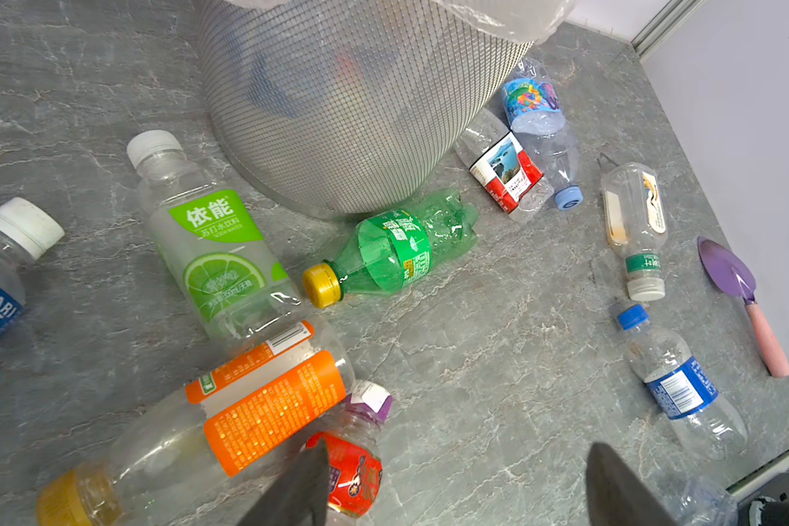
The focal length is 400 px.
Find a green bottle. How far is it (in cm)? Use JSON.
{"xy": [422, 234], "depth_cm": 32.9}
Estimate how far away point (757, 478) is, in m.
0.480
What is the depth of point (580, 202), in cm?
54.0
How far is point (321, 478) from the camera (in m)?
0.092
